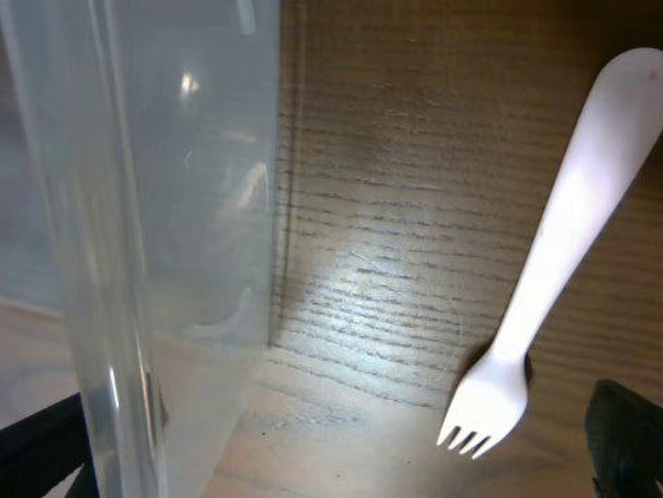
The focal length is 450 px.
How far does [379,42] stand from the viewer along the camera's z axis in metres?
0.130

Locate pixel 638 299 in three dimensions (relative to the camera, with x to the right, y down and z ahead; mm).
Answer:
(101, 17, 139)

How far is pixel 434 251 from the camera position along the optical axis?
0.151 meters

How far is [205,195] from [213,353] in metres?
0.069

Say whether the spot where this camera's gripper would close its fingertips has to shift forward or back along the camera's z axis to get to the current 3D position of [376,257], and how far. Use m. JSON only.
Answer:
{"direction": "forward", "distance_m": 0.063}

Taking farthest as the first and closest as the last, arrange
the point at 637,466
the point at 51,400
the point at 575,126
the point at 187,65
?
the point at 51,400 → the point at 187,65 → the point at 575,126 → the point at 637,466

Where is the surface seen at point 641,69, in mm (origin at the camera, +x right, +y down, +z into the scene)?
(80, -46, 109)

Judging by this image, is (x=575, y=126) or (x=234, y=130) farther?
(x=234, y=130)

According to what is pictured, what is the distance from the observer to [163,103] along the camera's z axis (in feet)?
0.499

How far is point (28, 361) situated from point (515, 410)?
0.225m

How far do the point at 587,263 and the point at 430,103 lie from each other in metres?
0.072

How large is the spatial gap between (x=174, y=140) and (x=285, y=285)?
0.064 m

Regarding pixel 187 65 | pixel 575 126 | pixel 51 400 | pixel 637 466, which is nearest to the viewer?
pixel 637 466

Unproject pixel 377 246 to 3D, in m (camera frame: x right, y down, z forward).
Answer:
(0.016, -0.001, 0.156)

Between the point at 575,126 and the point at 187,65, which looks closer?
the point at 575,126

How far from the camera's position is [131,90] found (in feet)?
0.502

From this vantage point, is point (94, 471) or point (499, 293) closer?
point (94, 471)

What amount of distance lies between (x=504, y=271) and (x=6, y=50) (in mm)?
186

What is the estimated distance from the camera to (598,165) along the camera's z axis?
4.75 inches

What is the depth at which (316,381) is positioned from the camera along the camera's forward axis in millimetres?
187

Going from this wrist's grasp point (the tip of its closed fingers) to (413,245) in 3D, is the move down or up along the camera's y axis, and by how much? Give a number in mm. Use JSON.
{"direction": "up", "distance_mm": 36}

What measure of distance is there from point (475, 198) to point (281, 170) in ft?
0.214

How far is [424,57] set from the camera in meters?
0.128

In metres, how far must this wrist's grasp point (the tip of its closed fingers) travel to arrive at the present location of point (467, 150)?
0.084

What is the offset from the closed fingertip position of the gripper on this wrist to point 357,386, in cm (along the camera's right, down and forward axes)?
(0.3, 2.2, 8.8)

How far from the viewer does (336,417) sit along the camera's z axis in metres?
0.192

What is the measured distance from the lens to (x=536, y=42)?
11.9cm
